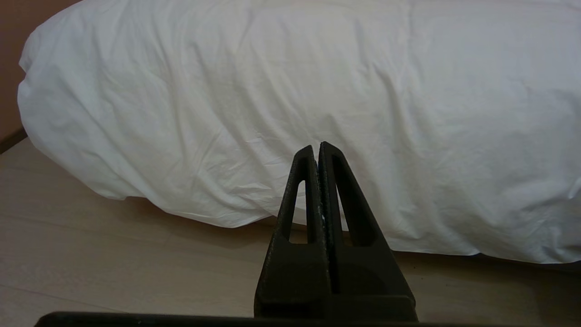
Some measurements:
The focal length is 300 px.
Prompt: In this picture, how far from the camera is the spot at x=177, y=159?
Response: 22.8 inches

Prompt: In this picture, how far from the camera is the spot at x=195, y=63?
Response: 21.3 inches

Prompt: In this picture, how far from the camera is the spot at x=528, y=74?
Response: 17.7 inches

